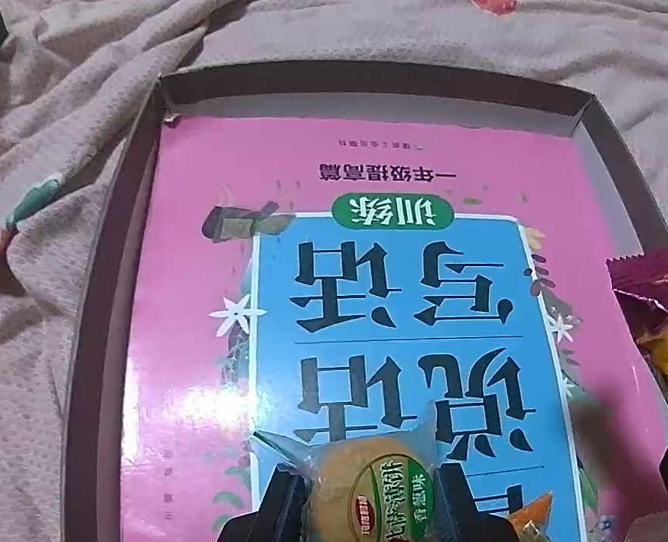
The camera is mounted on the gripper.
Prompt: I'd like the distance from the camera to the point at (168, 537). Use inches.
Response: Looks like 5.0 inches.

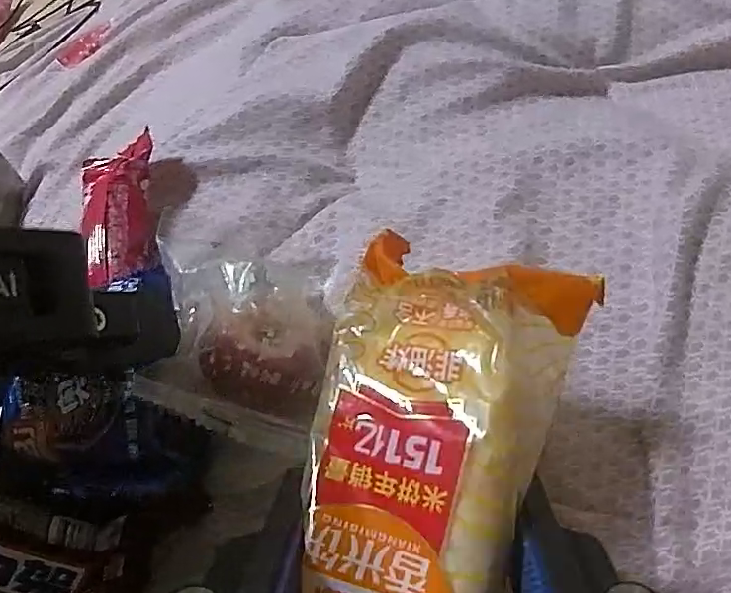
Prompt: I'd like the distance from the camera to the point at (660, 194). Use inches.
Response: Looks like 6.6 inches.

